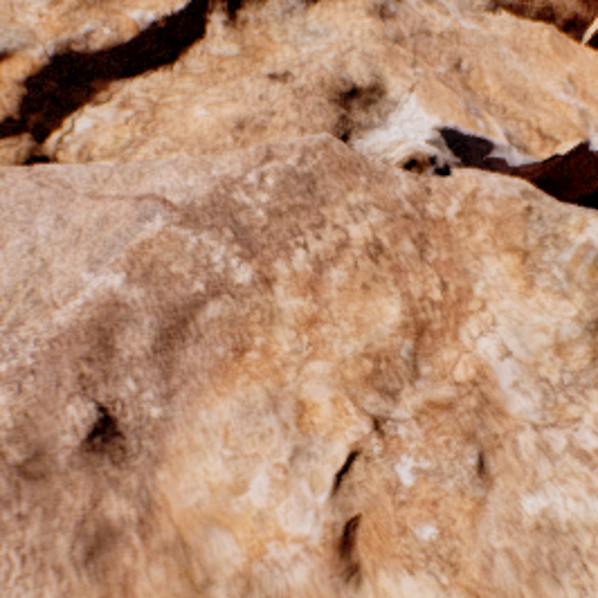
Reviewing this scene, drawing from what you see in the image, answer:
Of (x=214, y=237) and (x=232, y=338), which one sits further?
(x=214, y=237)

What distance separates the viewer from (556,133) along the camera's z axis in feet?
117

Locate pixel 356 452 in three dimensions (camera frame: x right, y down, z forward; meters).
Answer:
(1.58, 4.12, 18.87)

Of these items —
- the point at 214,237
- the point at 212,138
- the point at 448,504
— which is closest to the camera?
the point at 448,504

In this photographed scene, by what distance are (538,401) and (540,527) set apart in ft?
15.6

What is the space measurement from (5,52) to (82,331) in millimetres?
15078

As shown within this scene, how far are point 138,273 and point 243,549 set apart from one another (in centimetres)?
773

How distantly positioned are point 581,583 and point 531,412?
5.68 metres

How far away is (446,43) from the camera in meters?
41.4

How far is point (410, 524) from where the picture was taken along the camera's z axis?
58.8 feet

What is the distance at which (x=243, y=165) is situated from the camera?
24.0 meters

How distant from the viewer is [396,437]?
19.6 metres

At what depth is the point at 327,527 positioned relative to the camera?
17.2m

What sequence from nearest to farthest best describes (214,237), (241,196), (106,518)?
1. (106,518)
2. (214,237)
3. (241,196)

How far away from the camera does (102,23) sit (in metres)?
30.5

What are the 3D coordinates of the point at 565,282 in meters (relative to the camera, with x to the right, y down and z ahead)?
(9.62, -0.58, 25.05)

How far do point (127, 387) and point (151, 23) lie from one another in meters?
19.8

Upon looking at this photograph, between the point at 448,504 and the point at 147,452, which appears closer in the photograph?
the point at 147,452

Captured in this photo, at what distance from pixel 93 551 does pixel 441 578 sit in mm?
8002

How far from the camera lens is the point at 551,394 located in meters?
22.4

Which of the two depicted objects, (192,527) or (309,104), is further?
(309,104)

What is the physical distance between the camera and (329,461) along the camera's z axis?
60.2 feet

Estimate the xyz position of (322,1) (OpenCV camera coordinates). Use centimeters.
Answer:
(138, -1508, 3745)
